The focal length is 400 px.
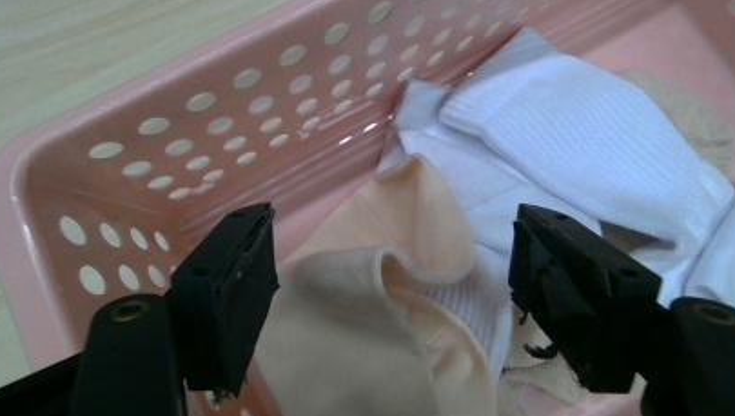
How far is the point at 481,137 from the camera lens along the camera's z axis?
16.1 cm

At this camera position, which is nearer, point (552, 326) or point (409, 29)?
point (552, 326)

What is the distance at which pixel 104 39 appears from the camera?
0.633 feet

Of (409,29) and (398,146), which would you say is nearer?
(409,29)

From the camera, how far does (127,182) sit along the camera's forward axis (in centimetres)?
12.8

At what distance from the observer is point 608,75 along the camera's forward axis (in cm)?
17.5

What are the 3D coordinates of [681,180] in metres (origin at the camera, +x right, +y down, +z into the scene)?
(0.127, -0.011, 0.160)

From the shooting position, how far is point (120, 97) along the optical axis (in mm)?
100

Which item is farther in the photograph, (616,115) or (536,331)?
(616,115)

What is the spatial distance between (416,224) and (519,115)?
6.3cm

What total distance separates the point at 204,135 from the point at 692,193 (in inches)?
7.39

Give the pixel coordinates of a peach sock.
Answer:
[403,266]

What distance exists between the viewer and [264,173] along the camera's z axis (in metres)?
0.174

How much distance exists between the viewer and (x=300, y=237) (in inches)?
6.89

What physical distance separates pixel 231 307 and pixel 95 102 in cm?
7.1

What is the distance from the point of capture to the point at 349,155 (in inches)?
7.11

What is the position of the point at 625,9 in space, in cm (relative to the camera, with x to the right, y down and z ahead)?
(12.9, -9.9, 19.8)

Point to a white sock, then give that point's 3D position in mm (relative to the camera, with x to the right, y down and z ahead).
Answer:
(576, 129), at (86, -32, 162)
